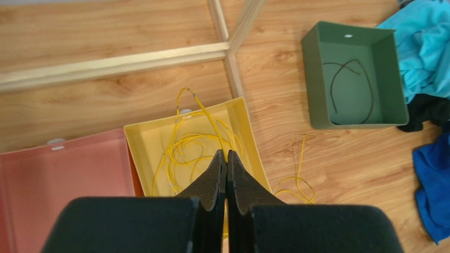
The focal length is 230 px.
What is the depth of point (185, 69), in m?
0.412
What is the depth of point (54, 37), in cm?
36.9
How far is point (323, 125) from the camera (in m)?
0.423
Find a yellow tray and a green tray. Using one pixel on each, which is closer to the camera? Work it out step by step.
Yellow tray: at (149, 134), depth ≈ 37.9 cm
Green tray: at (360, 103), depth ≈ 49.1 cm
Depths: 37.9 < 49.1
Answer: yellow tray
